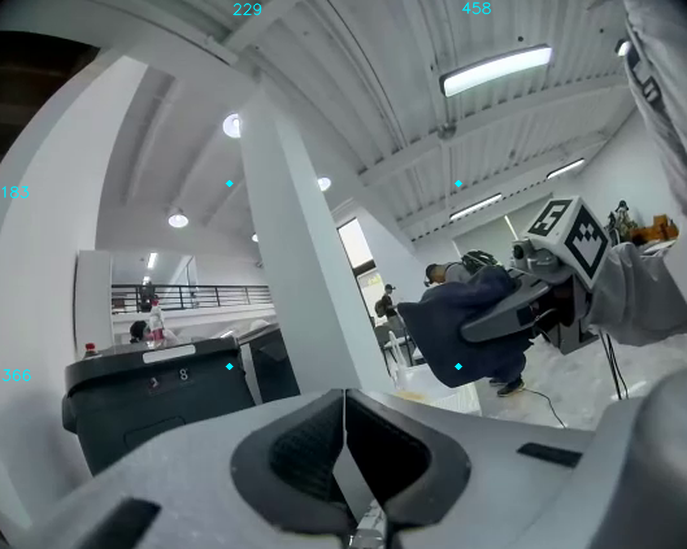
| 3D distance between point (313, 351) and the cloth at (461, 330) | 0.45 m |
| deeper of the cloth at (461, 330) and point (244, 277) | Point (244, 277) |
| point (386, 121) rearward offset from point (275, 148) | 0.92 m |
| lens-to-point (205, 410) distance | 0.37 m |
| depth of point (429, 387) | 0.87 m |
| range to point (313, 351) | 0.55 m |
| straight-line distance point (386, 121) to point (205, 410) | 2.33 m |
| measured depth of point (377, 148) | 1.96 m |
